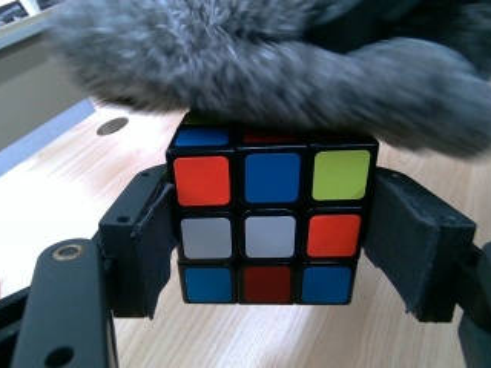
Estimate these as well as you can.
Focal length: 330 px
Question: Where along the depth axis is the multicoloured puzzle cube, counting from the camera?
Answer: 3.8 in

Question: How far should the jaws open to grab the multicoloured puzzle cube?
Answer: 2.1 in

